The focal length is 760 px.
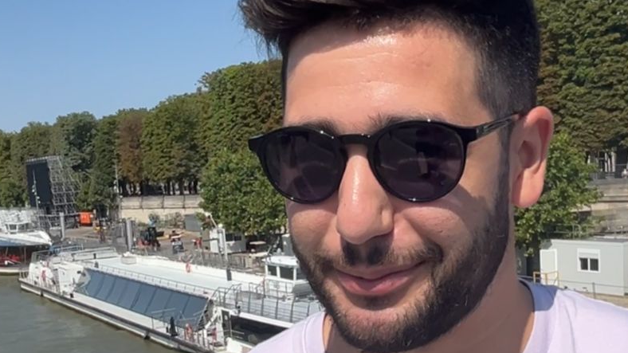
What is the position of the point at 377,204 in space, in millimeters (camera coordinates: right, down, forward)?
(99, 44, 1184)

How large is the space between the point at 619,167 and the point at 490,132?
2715cm

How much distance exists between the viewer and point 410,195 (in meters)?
1.19

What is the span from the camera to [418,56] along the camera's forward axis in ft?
3.99

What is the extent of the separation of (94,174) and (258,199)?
1094 inches

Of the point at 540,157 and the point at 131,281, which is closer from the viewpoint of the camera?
the point at 540,157

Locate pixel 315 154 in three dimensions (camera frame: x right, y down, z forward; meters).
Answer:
(0.00, -0.04, 1.28)

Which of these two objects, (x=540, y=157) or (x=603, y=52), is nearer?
(x=540, y=157)

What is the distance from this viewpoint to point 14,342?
72.0 feet

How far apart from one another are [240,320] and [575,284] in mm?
7826

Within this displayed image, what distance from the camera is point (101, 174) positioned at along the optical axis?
169ft

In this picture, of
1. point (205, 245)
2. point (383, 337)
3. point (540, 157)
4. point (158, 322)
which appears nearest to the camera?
point (383, 337)

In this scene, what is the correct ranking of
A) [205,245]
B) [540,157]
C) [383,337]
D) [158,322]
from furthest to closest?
1. [205,245]
2. [158,322]
3. [540,157]
4. [383,337]

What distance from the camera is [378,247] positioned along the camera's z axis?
46.5 inches

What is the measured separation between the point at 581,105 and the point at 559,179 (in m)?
7.30

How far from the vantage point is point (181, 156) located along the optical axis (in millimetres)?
42688

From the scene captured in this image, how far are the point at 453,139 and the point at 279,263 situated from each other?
17670 mm

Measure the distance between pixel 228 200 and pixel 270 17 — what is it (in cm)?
2752

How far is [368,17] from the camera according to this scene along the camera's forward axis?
1240 millimetres

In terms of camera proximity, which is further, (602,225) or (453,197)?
(602,225)

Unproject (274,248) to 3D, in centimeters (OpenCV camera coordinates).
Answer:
(-144, 262, 2766)

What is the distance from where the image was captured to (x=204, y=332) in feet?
61.6

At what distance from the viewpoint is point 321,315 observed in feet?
5.25
